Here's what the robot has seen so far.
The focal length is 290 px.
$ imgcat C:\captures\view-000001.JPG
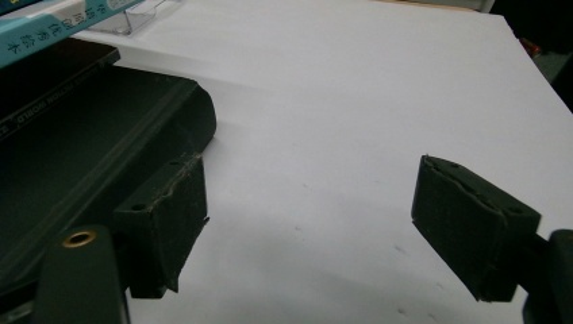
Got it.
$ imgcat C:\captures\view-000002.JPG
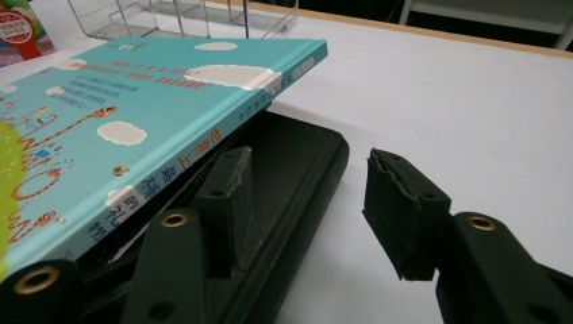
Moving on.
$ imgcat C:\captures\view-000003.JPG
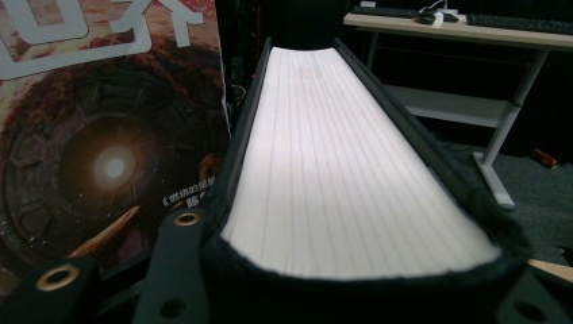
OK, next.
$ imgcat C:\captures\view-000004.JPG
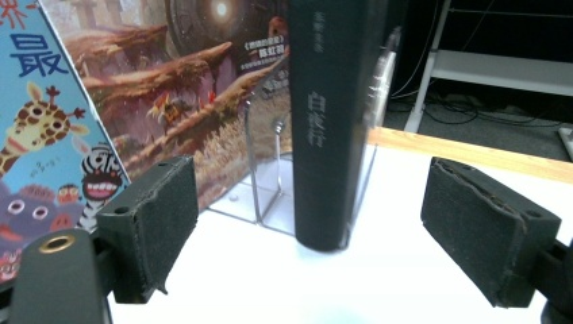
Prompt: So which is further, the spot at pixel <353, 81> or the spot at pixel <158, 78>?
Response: The spot at pixel <158, 78>.

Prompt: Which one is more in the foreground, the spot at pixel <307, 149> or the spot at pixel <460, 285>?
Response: The spot at pixel <307, 149>.

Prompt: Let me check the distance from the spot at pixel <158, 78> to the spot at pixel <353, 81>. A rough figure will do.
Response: ~14 centimetres.

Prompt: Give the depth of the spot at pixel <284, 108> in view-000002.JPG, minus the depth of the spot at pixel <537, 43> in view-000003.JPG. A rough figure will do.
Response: -81 centimetres.

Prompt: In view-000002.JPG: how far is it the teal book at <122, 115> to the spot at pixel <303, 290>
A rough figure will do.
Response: ~13 centimetres.

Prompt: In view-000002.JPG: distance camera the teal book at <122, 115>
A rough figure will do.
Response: ~15 centimetres.

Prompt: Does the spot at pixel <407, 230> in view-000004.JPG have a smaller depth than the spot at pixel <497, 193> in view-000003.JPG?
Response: Yes.

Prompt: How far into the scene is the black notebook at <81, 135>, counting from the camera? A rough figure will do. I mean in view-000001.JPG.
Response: ~12 centimetres.

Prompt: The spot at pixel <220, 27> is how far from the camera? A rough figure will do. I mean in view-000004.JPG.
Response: ~24 centimetres.

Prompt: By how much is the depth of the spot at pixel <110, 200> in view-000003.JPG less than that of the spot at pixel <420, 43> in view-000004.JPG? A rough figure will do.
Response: 145 centimetres.

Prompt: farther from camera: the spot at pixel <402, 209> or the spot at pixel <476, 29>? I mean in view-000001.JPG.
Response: The spot at pixel <476, 29>.

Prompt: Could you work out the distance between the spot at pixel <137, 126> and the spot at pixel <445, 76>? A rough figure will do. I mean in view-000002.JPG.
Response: ~30 centimetres.

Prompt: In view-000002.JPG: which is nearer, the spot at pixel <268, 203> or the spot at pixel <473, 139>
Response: The spot at pixel <268, 203>.

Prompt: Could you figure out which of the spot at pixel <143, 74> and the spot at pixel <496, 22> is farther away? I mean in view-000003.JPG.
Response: The spot at pixel <496, 22>.

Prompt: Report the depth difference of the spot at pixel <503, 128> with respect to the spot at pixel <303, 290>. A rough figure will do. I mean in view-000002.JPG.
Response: ~9 centimetres.

